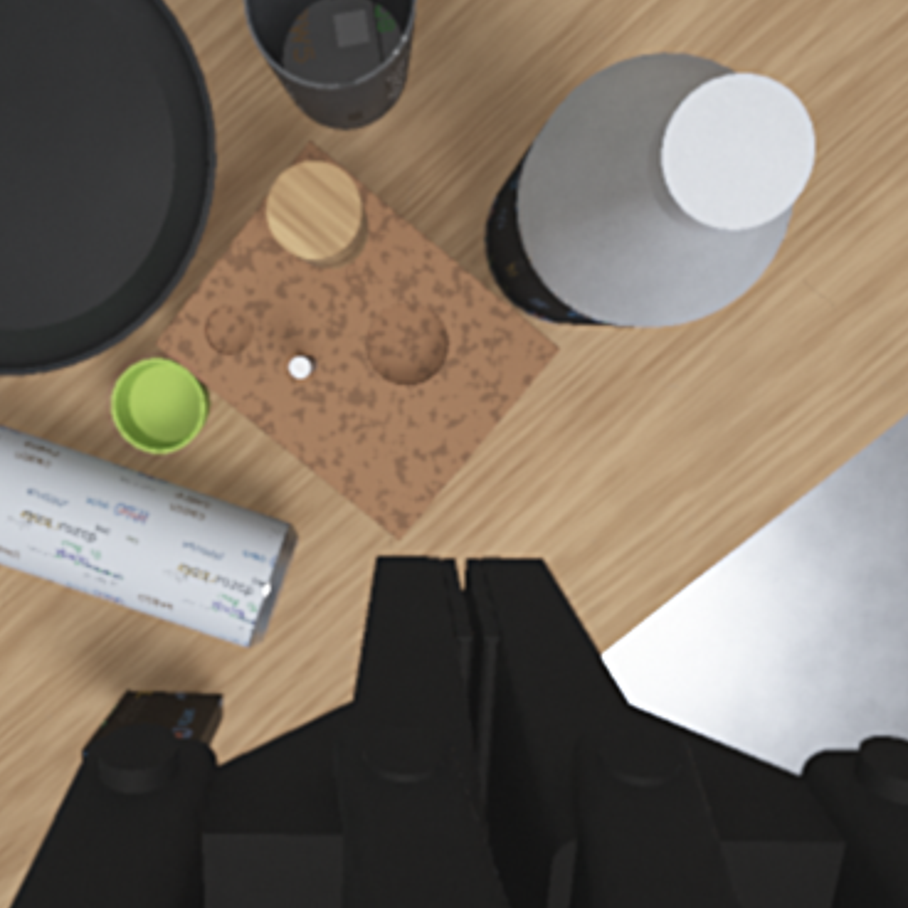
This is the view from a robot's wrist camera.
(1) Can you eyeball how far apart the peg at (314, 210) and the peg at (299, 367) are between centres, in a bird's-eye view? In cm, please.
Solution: around 4.9 centimetres
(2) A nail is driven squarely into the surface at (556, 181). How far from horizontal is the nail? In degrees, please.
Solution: around 27°
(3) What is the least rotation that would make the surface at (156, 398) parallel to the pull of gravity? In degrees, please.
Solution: around 90°
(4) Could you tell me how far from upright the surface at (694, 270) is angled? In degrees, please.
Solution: around 27°
